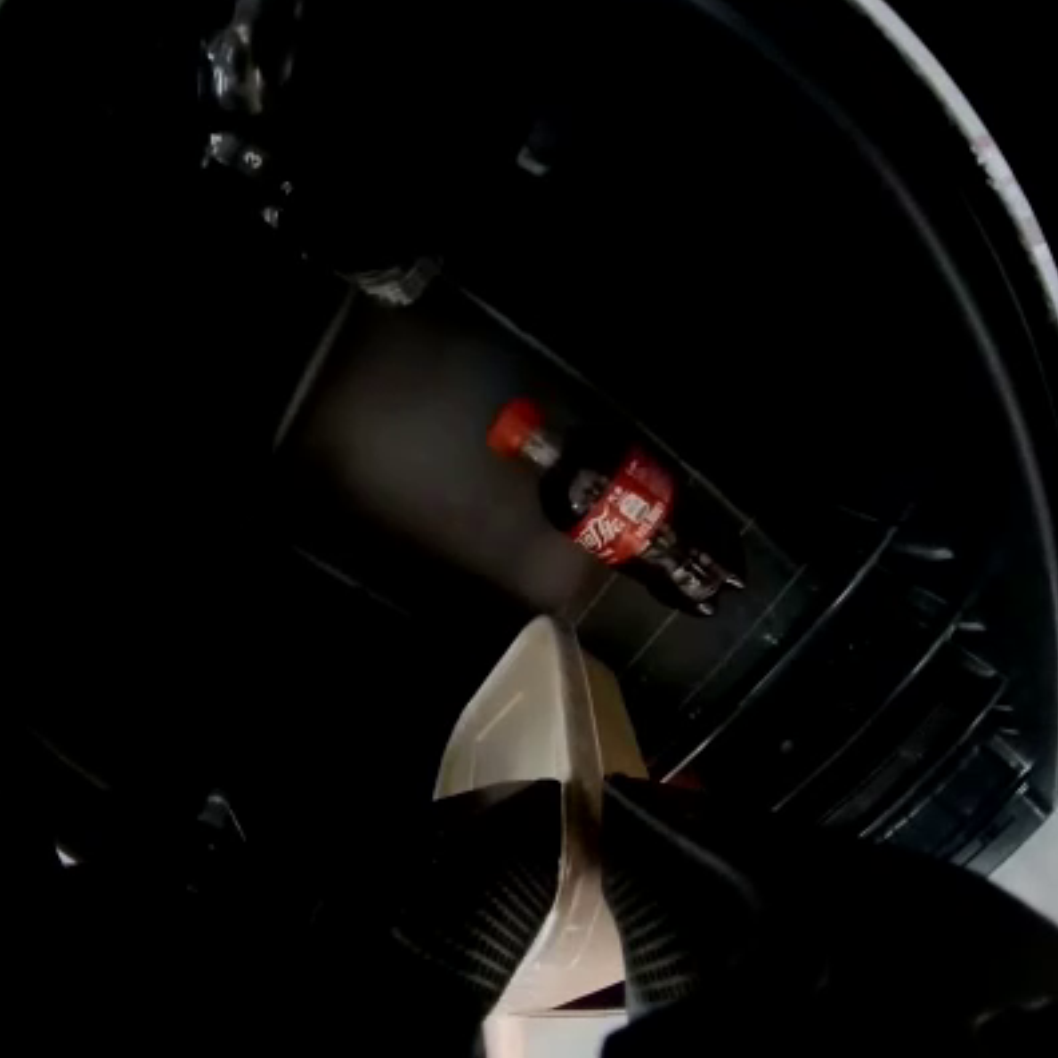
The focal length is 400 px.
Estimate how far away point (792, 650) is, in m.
0.19
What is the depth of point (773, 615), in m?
0.45
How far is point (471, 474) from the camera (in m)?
0.37
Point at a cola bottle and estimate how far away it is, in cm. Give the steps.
Pixel: (610, 495)
Endpoints: (583, 549), (653, 455)
Size in pixels = sqrt((653 - 583)^2 + (549 - 455)^2) = 117 px
Actual size: about 6.0 cm
Distance = focal length * actual size / size in pixels = 400 * 6.0 / 117 = 20.5 cm
